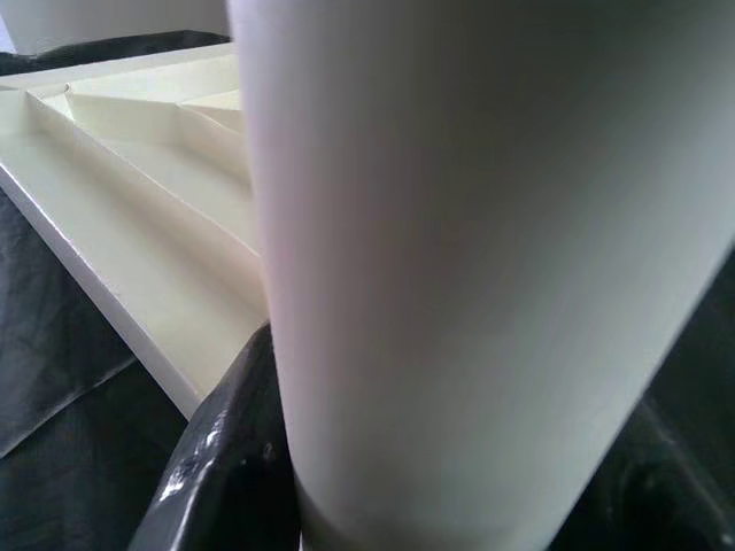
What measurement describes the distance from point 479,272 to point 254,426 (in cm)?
3.4

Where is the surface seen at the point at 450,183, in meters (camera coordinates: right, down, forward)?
(0.008, -0.009, 0.046)

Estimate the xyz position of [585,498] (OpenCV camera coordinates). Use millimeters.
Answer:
(28, 30, 60)

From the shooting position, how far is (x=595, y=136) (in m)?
0.042

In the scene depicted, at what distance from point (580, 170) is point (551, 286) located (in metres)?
0.013

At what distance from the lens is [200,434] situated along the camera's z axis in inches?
2.37

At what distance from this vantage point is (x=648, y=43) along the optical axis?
0.124 ft

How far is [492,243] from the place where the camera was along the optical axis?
48mm

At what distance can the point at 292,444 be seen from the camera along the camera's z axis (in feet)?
0.204

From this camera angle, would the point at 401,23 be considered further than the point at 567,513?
No

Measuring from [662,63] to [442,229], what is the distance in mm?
23

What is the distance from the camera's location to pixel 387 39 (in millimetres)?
41

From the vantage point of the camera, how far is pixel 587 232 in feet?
0.154

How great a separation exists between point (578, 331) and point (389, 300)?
0.86 inches

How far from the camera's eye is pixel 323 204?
0.052 meters

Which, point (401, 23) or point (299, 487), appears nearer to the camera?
point (401, 23)

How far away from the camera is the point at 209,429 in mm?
60

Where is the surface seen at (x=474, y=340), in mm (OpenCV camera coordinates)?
(12, 8, 54)
